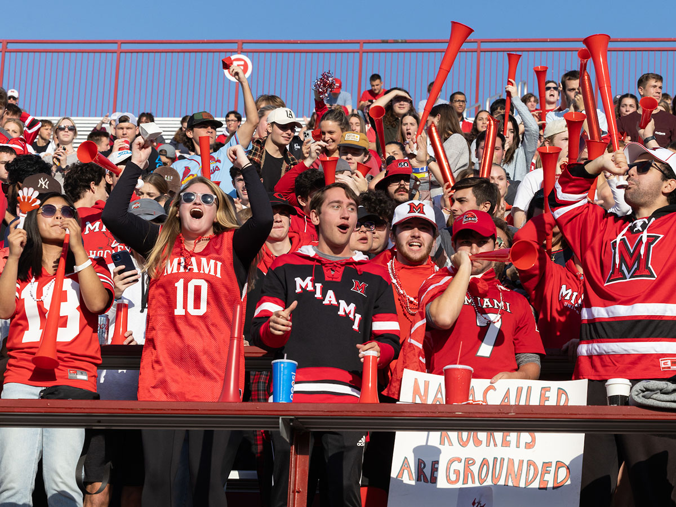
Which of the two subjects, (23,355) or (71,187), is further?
(71,187)

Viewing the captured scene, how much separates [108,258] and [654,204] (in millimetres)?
4423

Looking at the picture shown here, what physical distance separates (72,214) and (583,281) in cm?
295

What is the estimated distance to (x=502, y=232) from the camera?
11.9m

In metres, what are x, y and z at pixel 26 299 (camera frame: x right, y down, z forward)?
(-1.71, 0.25, 9.72)

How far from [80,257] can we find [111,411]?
3072mm

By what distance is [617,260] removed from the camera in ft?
29.9

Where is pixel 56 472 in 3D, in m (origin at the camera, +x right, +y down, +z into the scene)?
(-1.43, 1.11, 9.01)

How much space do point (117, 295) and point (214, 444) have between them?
1.96 metres

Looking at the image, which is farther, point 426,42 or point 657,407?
point 426,42

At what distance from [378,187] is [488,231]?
4.97 meters

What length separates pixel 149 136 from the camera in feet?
43.2

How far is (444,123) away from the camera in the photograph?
1934 cm

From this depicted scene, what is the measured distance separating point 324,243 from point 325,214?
16 cm

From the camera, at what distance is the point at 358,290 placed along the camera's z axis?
30.6 feet

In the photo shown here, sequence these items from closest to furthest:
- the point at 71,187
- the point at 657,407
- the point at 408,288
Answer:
the point at 657,407
the point at 408,288
the point at 71,187

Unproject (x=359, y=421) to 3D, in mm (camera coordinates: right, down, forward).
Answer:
(81, 622, 6586)

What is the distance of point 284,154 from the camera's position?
1623cm

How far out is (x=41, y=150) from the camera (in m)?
26.4

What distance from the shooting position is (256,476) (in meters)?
11.5

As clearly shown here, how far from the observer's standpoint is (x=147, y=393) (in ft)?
29.3

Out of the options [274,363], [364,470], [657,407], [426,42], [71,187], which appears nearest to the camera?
[657,407]

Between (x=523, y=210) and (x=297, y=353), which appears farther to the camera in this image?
(x=523, y=210)
